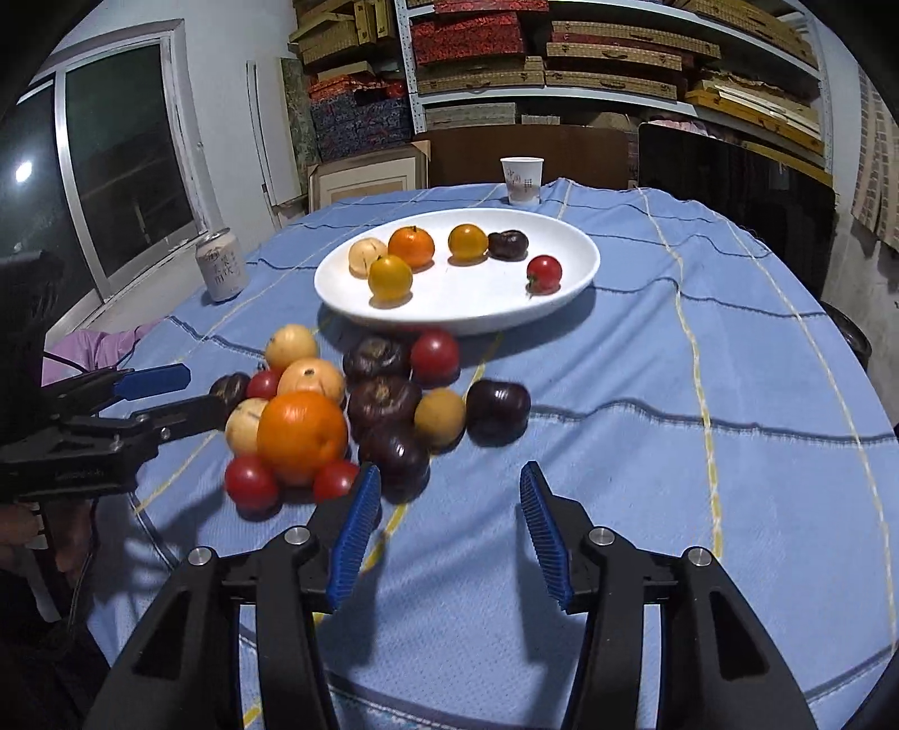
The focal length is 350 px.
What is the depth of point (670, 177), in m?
0.931
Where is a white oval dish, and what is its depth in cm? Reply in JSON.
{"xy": [482, 297], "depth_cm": 27.8}
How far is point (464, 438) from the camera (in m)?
0.180
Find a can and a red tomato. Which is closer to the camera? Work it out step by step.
Can: at (219, 257), depth ≈ 34.9 cm
Red tomato: at (435, 351), depth ≈ 20.5 cm
Compare the depths: 20.5 < 34.9
Closer to the camera: red tomato
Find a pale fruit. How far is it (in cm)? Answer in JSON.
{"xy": [291, 343], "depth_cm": 21.4}
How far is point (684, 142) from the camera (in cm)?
81.9
